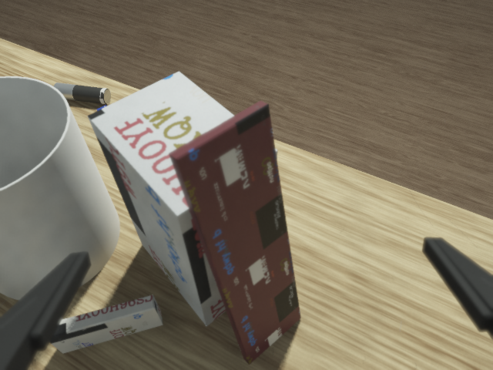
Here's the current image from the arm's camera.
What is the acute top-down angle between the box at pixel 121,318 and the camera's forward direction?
75°
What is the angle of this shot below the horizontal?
51°
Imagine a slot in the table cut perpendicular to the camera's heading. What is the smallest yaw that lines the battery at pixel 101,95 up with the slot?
12°
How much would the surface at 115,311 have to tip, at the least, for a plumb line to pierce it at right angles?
0°
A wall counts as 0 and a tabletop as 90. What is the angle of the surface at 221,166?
14°
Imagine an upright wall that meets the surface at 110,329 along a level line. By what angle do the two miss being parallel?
0°
